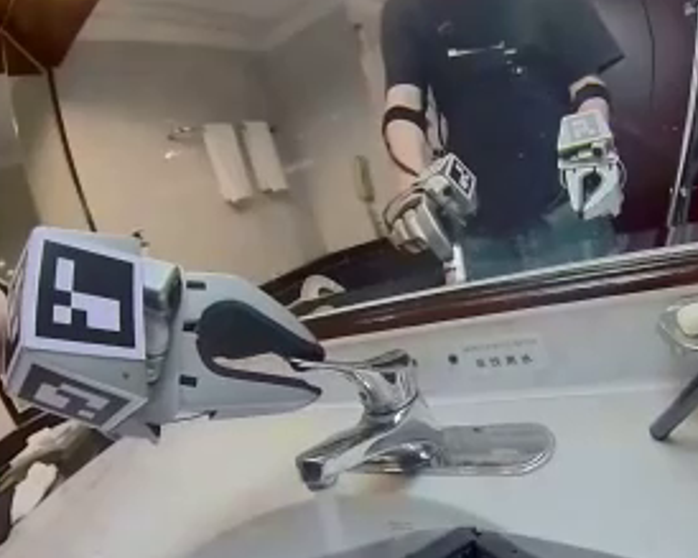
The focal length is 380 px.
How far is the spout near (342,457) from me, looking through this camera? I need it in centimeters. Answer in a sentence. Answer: It's 26.5 centimetres away.
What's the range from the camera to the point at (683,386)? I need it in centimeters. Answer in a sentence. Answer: I'd estimate 25.4 centimetres.
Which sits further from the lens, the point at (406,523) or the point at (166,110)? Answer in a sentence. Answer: The more distant is the point at (166,110).
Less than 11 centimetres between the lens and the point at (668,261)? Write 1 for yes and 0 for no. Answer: 0
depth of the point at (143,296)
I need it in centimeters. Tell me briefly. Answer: About 22.6 centimetres from the camera.
